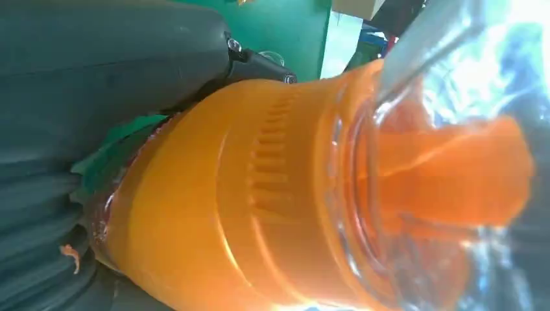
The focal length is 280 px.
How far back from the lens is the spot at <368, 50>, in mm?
2606 mm
